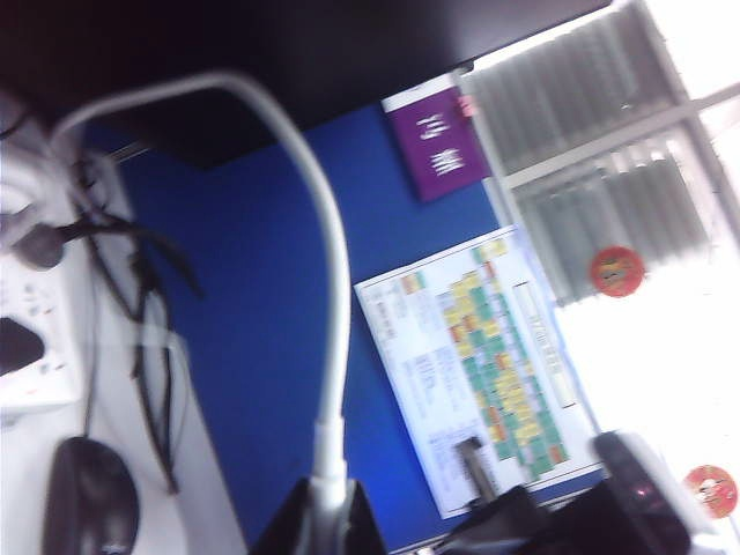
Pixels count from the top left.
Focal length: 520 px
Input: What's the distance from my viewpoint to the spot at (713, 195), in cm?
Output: About 181.7 cm.
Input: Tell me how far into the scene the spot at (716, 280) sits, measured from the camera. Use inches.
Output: That's 70.3 in.
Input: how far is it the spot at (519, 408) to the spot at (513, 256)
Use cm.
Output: Estimated: 17.7 cm.
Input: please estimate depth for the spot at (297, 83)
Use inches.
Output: Its depth is about 13.9 in.
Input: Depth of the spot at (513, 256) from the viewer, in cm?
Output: Maybe 61.7 cm.
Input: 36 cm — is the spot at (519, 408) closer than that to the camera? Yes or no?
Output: No.
